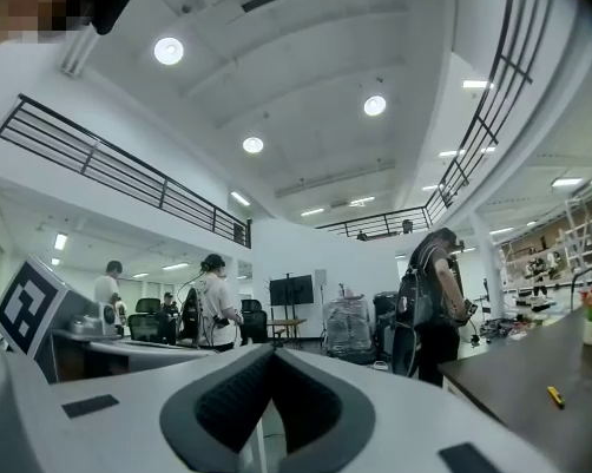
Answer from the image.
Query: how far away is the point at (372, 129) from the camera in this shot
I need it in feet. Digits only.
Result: 17.1
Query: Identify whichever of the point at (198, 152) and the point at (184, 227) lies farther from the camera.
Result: point at (198, 152)
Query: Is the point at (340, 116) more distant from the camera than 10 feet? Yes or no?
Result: yes
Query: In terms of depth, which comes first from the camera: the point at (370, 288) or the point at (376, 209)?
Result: point at (370, 288)
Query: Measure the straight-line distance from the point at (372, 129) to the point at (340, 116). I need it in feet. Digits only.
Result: 3.8
